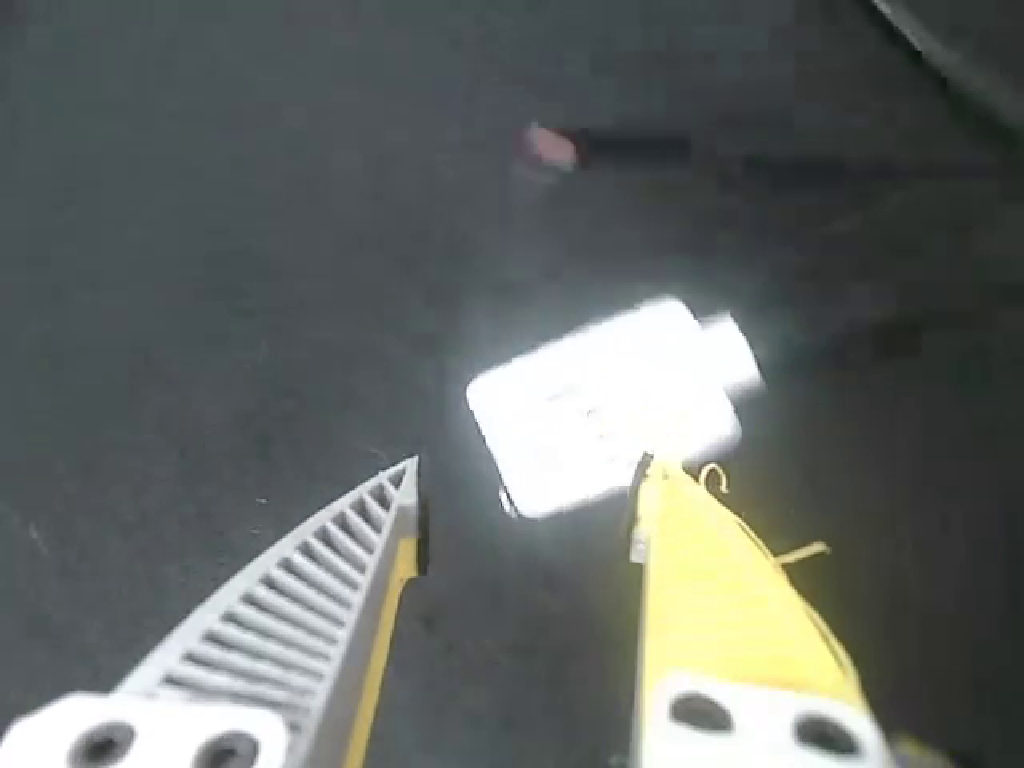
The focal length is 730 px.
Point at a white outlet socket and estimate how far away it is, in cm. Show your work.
Position in the image: (608, 420)
Opposite edges: (490, 450), (751, 350)
Span in the image = √((751 - 490)² + (450 - 350)²) = 280 px
Actual span ≈ 6.1 cm
Distance from the camera = focal length · actual span / span in the image = 730 · 6.1 / 280 = 15.9 cm
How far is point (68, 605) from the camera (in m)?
0.196
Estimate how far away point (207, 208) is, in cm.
17.1
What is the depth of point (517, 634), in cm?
16.8
